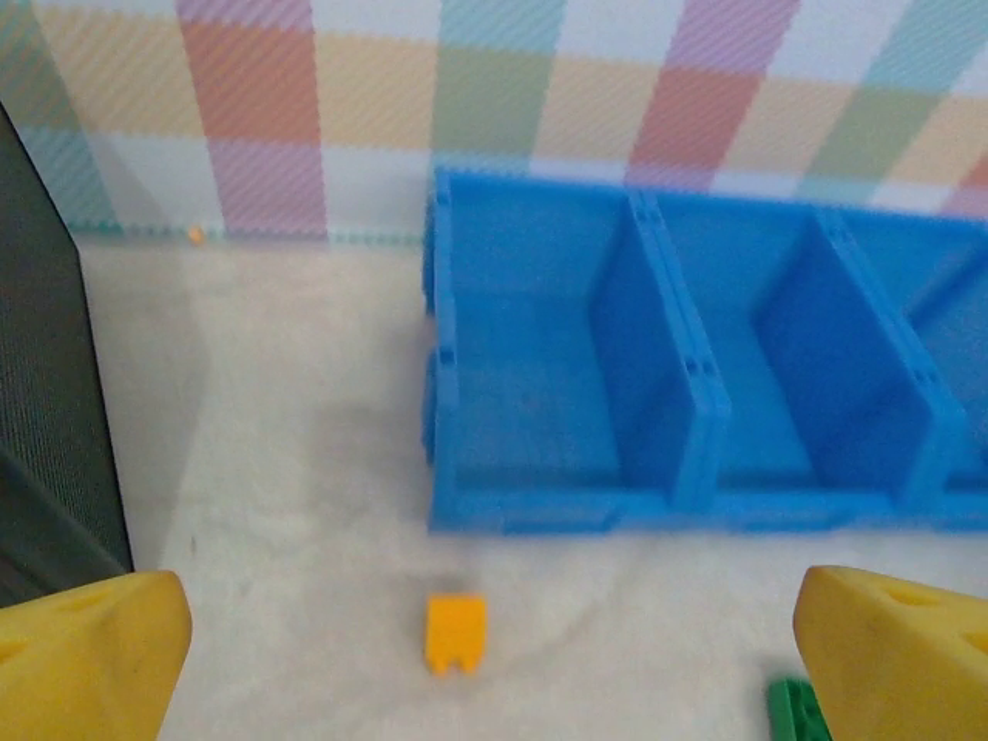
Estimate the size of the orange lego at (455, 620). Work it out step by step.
Physical span ≈ 3.5 cm
Edges: (455, 595), (455, 663)
Apparent span = 663 − 595 = 68 px
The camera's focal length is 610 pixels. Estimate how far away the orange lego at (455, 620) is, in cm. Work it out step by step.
Depth = focal length × physical span ÷ apparent span = 610 × 3.5 ÷ 68 = 31.4 cm
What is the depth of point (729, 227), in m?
0.47
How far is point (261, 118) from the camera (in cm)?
46.3
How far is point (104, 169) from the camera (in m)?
0.48
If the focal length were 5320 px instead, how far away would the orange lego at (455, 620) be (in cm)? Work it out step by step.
Depth = focal length × physical span ÷ apparent span = 5320 × 3.5 ÷ 68 = 273.8 cm
